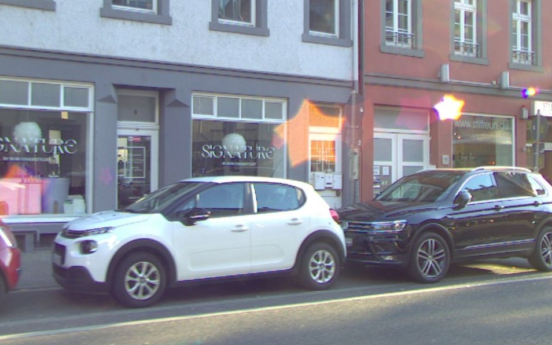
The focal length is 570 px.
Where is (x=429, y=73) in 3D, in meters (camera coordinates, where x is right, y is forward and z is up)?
(3.85, 15.28, 2.45)

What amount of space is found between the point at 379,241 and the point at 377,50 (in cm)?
709

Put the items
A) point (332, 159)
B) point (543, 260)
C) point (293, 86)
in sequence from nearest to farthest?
point (543, 260)
point (293, 86)
point (332, 159)

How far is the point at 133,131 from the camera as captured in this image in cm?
1138

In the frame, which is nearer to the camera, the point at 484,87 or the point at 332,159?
the point at 332,159

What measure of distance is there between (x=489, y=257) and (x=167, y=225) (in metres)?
6.78

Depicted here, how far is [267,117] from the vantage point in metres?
12.6

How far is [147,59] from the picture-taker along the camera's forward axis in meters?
10.8

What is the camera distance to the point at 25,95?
9708mm

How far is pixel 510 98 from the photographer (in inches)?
673

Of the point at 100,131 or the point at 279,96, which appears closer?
the point at 100,131

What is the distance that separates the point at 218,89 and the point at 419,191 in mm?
4396

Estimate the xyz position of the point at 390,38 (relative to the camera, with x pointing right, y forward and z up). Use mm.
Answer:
(2808, 14740, 3228)

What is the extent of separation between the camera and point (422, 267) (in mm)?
8726

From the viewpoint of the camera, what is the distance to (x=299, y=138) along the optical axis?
13.0 meters

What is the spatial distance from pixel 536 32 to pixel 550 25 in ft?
2.22

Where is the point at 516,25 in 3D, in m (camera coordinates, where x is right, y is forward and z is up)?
(7.03, 17.95, 4.19)

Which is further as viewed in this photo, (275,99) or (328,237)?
(275,99)

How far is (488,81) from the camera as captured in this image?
16423 millimetres

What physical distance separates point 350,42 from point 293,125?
253cm

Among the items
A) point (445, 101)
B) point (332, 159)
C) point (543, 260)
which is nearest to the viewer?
point (543, 260)

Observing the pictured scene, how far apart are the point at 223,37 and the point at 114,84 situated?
2.55 metres

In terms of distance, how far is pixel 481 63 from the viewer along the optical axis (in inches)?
644
